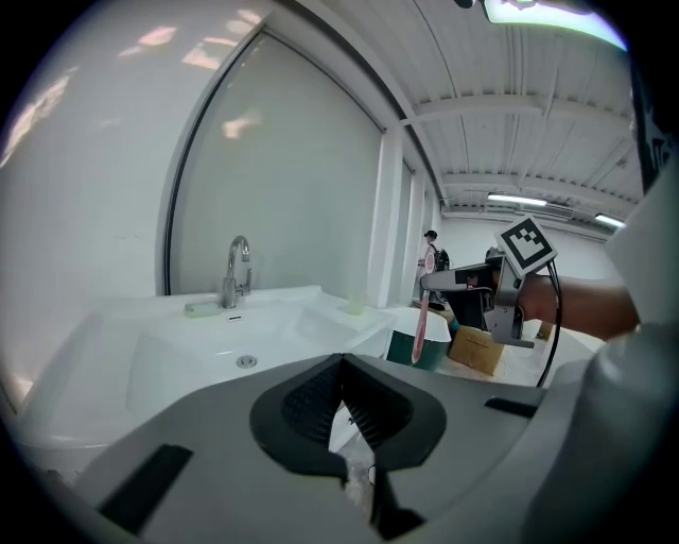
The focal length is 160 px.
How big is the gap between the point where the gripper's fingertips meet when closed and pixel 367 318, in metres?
0.572

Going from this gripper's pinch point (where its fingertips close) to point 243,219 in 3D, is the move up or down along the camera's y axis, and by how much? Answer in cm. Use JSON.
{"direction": "up", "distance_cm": 30.6}

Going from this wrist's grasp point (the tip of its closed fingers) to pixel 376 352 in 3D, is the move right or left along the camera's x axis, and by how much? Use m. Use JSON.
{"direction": "right", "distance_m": 0.121}

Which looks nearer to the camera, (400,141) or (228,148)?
(228,148)

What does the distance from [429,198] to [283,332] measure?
357.8 cm

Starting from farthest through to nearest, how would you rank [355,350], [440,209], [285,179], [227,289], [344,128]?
[440,209] > [344,128] > [285,179] > [227,289] > [355,350]

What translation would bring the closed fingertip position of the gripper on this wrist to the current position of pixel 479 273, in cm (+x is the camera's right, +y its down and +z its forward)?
(18.0, -5.0, 6.7)

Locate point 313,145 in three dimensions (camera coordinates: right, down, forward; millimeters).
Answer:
(-183, -856, 912)

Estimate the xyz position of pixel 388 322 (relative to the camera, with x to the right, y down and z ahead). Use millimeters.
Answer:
(189, 201, 594)

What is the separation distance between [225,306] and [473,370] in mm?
2310

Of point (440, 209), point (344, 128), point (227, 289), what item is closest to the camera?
point (227, 289)

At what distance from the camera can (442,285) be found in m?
0.211

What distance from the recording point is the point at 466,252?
3474 mm

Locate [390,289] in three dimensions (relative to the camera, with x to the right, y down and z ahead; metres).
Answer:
(0.677, 0.247, 2.081)

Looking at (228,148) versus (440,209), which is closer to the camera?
(228,148)

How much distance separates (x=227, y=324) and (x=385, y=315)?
0.623m

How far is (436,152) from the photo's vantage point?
209.8 cm

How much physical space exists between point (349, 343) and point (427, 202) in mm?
3480

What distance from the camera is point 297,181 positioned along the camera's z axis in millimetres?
886

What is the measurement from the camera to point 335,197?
1.162 m

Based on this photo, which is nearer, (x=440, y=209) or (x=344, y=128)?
(x=344, y=128)

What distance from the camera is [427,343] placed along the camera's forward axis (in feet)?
2.456

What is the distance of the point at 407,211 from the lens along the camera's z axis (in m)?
2.303

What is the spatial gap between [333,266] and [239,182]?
2.778 ft

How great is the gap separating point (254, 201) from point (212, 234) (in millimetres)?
261

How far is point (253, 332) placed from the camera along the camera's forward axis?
535mm

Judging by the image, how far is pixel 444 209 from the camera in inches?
146.05
